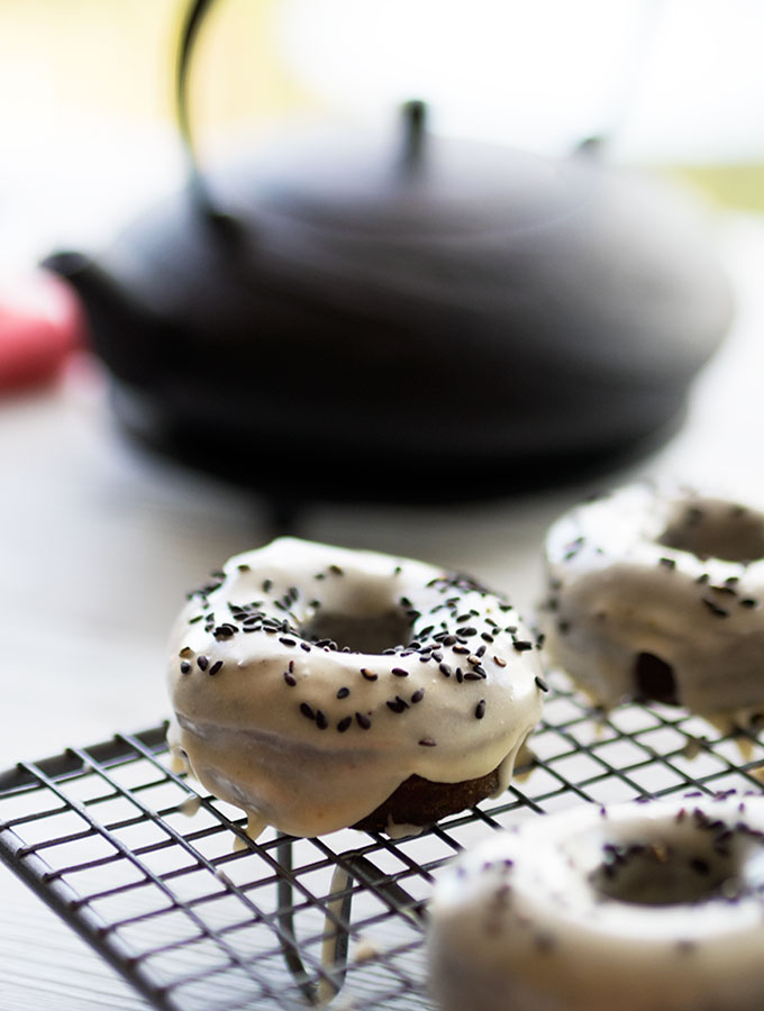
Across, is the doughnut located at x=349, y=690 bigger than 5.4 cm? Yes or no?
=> Yes.
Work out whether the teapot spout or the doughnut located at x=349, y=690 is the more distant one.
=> teapot spout
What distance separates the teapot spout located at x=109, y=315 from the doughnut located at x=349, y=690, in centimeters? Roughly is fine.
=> 24
